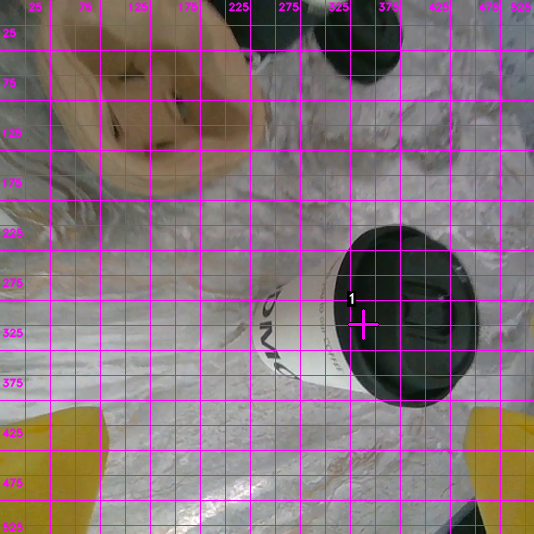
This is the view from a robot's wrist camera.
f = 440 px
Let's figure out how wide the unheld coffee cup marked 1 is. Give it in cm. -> 11.1
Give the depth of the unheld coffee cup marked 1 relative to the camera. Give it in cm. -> 19.0
